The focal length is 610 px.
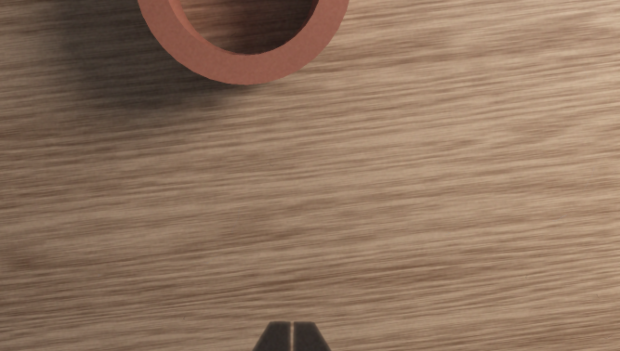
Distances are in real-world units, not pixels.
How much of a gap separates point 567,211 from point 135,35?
0.906 feet

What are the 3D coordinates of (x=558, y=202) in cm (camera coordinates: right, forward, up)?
(15.0, 37.5, -1.7)

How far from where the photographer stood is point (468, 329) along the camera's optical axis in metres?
0.388

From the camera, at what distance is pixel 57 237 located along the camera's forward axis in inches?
14.01

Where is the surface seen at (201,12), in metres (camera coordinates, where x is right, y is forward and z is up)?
(-0.061, 0.335, 0.091)

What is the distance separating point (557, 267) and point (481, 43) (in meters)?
0.148

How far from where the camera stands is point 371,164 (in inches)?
14.21

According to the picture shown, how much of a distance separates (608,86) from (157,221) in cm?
27.6

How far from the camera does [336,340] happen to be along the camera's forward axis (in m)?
0.383

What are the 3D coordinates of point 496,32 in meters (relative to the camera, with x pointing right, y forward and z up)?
(0.106, 0.350, 0.081)

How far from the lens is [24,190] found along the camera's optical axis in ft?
1.143

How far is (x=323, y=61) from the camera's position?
346 millimetres

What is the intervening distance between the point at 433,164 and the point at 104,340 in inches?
9.01

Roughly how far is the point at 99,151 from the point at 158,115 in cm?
4.1

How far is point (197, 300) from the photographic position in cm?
37.1

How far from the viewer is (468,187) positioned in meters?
0.368

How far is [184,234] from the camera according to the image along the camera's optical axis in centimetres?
36.1
